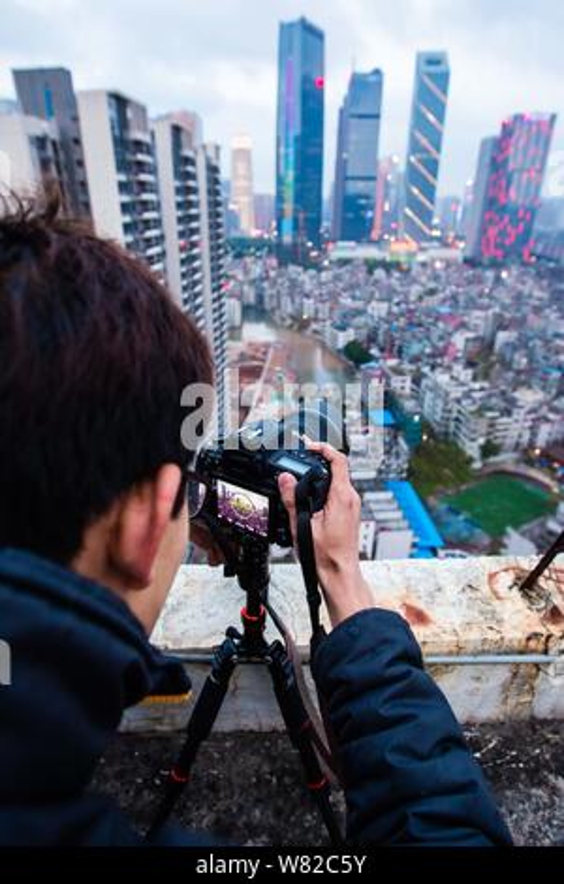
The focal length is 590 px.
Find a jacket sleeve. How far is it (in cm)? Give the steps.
Position in the image: (399, 741)
Edges: (344, 621), (448, 843)
Apparent size = √((448 - 344)² + (843 - 621)²) = 245 px
True size ≈ 31.8 cm
Depth = focal length · true size / apparent size = 590 · 31.8 / 245 = 76.6 cm
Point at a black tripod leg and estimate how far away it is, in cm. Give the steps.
Position in the image: (301, 736)
Edges: (273, 644), (337, 843)
Apparent size = √((337 - 273)² + (843 - 644)²) = 209 px
True size ≈ 41.1 cm
Depth = focal length · true size / apparent size = 590 · 41.1 / 209 = 116.0 cm
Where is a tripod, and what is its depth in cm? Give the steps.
Position in the image: (279, 674)
Edges: (252, 538), (335, 843)
Apparent size = √((335 - 252)² + (843 - 538)²) = 316 px
True size ≈ 62.1 cm
Depth = focal length · true size / apparent size = 590 · 62.1 / 316 = 115.9 cm
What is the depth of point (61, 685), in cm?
56.9
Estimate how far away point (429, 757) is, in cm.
75.1
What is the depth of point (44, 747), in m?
0.556
